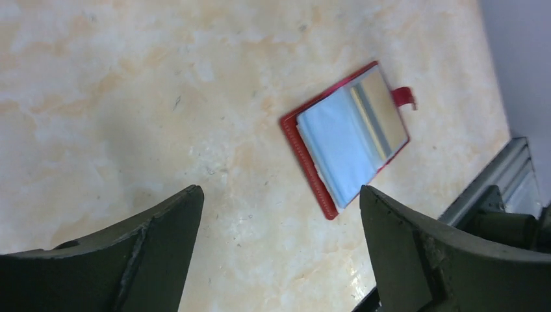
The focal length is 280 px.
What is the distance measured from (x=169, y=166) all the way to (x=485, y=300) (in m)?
0.174

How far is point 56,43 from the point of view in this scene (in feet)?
0.513

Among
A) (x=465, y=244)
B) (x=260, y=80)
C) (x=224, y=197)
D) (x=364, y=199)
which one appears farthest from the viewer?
(x=260, y=80)

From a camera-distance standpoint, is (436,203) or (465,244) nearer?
(465,244)

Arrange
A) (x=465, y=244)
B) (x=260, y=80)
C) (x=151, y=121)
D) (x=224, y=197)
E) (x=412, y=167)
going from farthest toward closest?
(x=412, y=167) > (x=260, y=80) > (x=224, y=197) > (x=151, y=121) > (x=465, y=244)

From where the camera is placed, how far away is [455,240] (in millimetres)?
77

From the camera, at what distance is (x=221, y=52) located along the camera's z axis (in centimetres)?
21.3

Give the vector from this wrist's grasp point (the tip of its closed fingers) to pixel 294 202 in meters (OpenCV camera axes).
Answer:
(0.012, 0.020, 0.089)

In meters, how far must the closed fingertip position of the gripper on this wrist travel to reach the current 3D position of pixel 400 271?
0.070

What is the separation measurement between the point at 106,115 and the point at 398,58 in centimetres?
32.4

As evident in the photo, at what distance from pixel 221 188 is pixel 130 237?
12.4 centimetres

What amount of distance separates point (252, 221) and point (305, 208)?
0.053 meters

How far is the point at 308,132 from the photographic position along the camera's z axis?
240 mm

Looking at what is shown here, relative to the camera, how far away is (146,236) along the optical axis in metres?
0.087

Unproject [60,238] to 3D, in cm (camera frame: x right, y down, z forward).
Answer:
(-11.9, 4.5, 15.1)

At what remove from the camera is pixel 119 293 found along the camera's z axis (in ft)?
0.241

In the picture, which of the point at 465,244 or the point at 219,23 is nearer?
the point at 465,244

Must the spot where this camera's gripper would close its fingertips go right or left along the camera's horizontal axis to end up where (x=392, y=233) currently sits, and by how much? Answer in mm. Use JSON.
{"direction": "right", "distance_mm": 42}

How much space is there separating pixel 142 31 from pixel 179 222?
5.38 inches

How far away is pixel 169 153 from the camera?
0.186 m

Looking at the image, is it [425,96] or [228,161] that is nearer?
[228,161]

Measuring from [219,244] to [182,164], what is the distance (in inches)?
2.45

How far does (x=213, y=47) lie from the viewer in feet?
0.687

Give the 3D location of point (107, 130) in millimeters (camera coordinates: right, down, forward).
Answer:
(-103, -15, 167)

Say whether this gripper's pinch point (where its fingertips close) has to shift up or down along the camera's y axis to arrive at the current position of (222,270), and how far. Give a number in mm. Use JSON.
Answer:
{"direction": "down", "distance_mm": 62}

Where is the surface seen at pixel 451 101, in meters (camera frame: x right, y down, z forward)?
(0.255, -0.081, 0.414)

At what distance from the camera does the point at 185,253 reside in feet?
0.406
